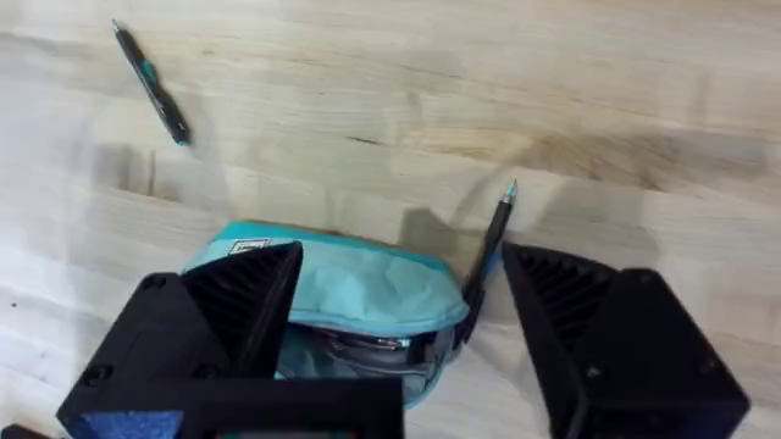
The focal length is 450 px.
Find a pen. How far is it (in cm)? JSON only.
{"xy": [472, 290], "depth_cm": 36.2}
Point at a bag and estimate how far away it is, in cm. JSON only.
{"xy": [381, 309], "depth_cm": 30.4}
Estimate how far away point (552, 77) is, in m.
0.341
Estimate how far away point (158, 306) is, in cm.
15.3
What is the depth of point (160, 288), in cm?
16.2
